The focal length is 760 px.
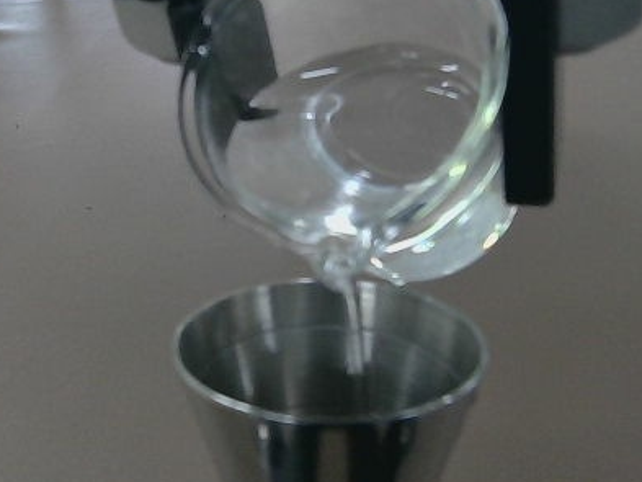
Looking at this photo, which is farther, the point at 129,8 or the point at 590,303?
the point at 590,303

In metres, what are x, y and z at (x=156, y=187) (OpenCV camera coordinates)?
(-0.115, -0.037, 0.522)

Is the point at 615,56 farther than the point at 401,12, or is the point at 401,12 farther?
the point at 615,56

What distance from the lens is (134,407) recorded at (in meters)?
0.352

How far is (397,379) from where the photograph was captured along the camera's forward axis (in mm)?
137

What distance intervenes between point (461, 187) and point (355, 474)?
46 millimetres

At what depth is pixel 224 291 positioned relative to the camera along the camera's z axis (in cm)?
42.1

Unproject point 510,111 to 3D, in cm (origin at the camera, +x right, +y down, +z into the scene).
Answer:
(2.9, -2.0, 11.8)

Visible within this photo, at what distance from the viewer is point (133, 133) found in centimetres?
59.7

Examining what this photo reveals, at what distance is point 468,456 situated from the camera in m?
0.324

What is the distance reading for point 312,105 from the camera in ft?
0.381

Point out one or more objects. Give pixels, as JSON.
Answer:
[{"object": "clear glass cup", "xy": [350, 126]}, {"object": "steel jigger", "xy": [330, 407]}]

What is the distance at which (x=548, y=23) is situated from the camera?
105 millimetres

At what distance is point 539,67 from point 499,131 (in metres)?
0.014

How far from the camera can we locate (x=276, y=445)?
0.354 feet

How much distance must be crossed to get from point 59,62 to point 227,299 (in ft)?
2.230

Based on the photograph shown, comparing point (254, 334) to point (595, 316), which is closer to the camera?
point (254, 334)

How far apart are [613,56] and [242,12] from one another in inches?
24.60
